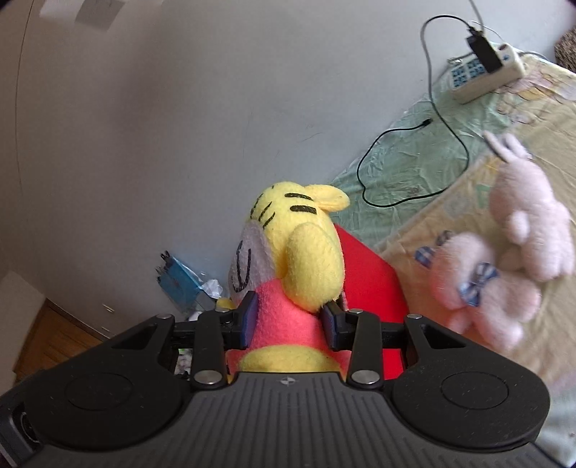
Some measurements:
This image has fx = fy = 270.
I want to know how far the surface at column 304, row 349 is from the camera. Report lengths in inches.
4 inches
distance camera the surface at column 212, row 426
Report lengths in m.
0.04 metres
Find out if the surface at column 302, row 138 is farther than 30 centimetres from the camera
yes
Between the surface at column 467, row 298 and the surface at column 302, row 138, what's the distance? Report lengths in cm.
55 centimetres
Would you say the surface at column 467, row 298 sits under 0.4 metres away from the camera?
yes
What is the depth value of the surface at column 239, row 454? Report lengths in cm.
3 centimetres
